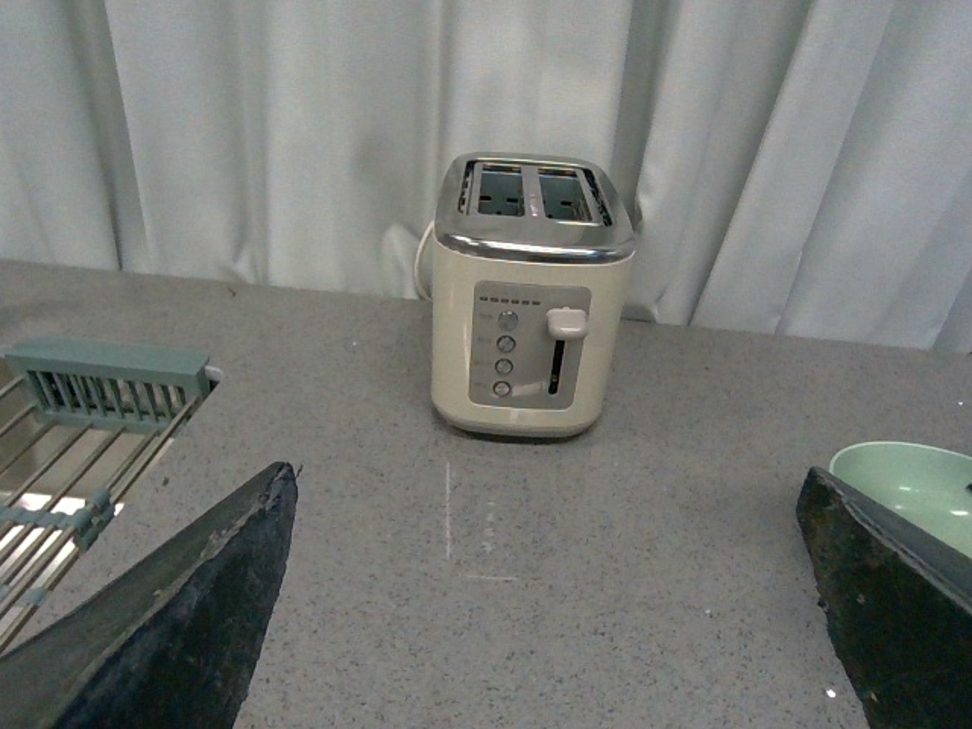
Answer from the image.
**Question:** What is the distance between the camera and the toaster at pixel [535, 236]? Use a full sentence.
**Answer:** The depth of the toaster at pixel [535, 236] is 426 millimetres.

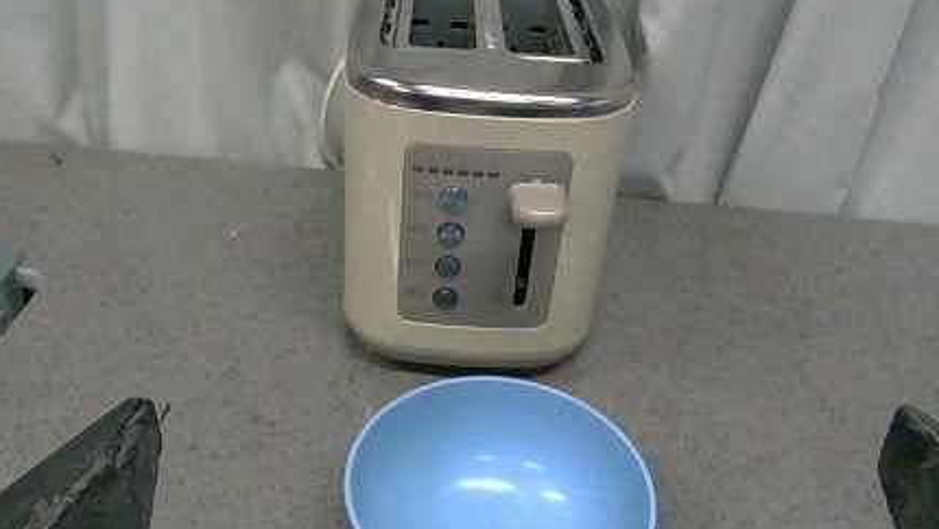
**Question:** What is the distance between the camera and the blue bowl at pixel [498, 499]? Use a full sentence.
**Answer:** The depth of the blue bowl at pixel [498, 499] is 436 millimetres.

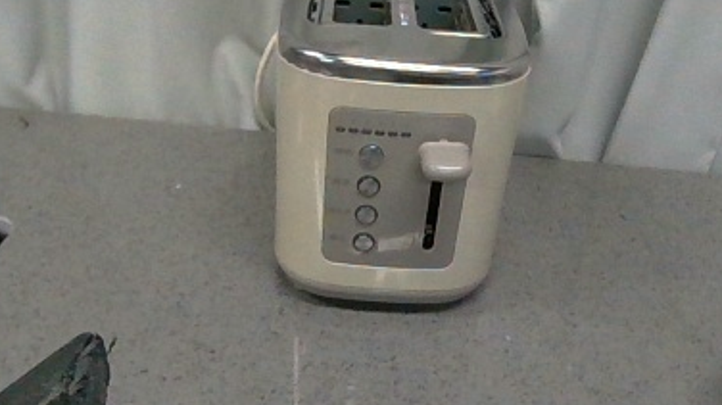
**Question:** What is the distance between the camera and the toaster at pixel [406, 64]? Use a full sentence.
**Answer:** The depth of the toaster at pixel [406, 64] is 417 millimetres.

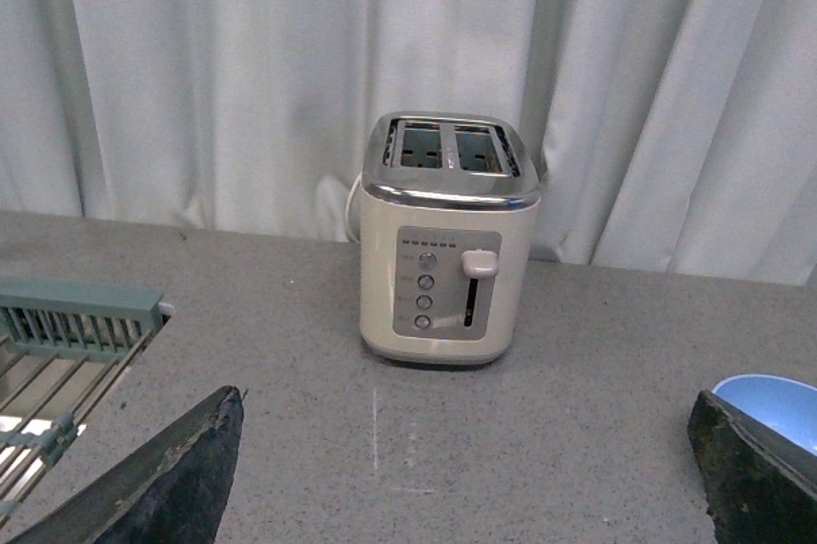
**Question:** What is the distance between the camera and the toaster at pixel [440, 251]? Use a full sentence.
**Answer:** The depth of the toaster at pixel [440, 251] is 437 millimetres.

